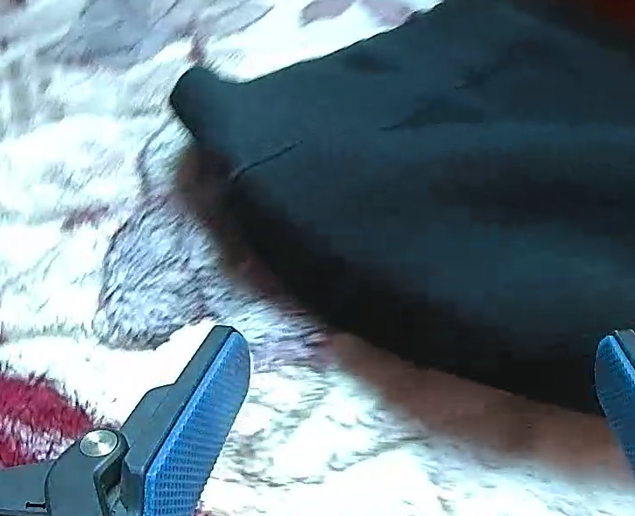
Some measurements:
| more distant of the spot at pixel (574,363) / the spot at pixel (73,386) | the spot at pixel (73,386) |
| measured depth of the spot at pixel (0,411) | 14.5cm |
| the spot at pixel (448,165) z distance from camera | 15.2cm |
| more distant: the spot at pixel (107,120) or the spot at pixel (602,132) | the spot at pixel (107,120) |
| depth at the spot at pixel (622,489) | 12.5cm |
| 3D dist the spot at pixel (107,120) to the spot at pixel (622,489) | 23.5cm |
